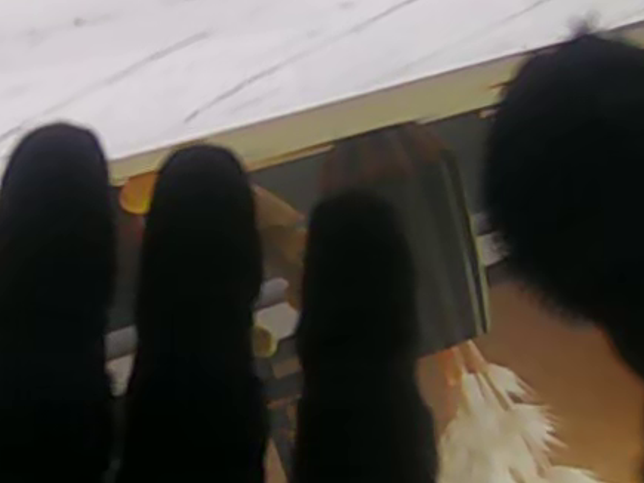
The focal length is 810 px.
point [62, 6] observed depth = 19.7 cm.
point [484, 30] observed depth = 34.5 cm.
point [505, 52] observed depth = 39.5 cm.
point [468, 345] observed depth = 69.5 cm.
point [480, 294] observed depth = 69.3 cm.
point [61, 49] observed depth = 22.0 cm.
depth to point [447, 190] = 69.1 cm.
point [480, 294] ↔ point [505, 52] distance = 32.8 cm.
